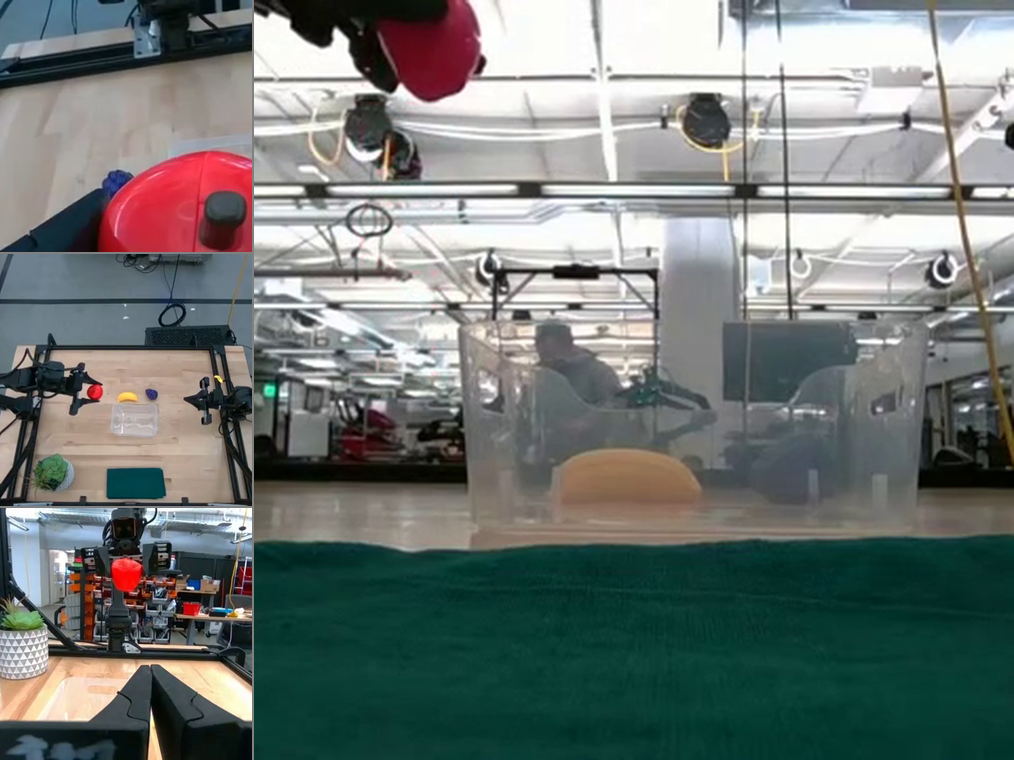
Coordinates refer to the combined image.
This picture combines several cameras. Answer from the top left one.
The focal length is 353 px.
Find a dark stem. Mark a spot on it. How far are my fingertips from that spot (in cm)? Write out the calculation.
Where the fingertips would meet: at (211, 210), depth ~ 11.0 cm
Dark stem: at (223, 218), depth ~ 6.2 cm
Forward = object depth - fingertip depth = 6.2 - 11.0 = -4.8 cm
Right of the fingertips ~ -0.2 cm
Down from the fingertips ~ -0.7 cm
Straight-line distance = sqrt(forward**2 + right**2 + down**2) = sqrt((-4.8)**2 + (-0.2)**2 + (-0.7)**2) = 4.9 cm
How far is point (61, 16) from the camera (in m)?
3.01
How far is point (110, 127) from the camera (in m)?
0.56
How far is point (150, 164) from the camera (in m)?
0.49
